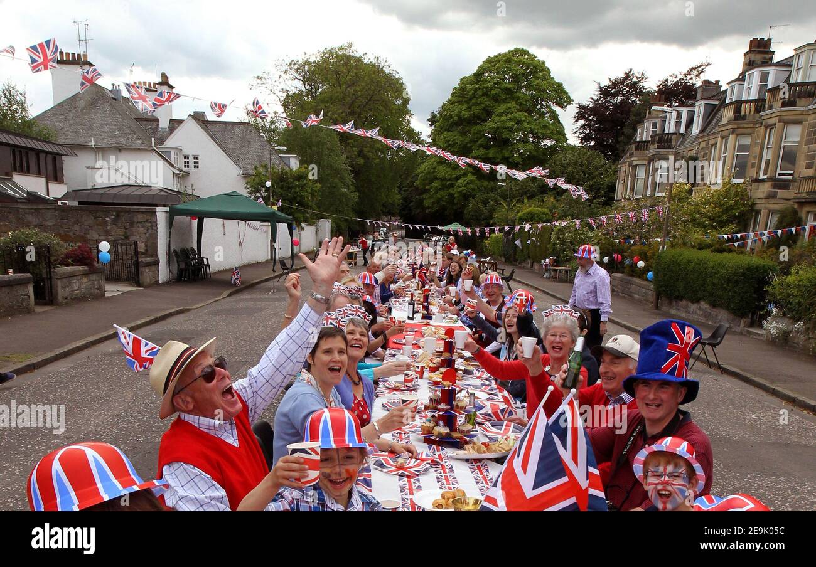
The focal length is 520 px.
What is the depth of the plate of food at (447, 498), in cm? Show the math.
Edge pixels: (412, 499), (482, 499)
Real size ≈ 36.6 cm
Size in pixels = 482 - 412 = 70 px
Distance = focal length · real size / size in pixels = 520 · 36.6 / 70 = 271.9 cm
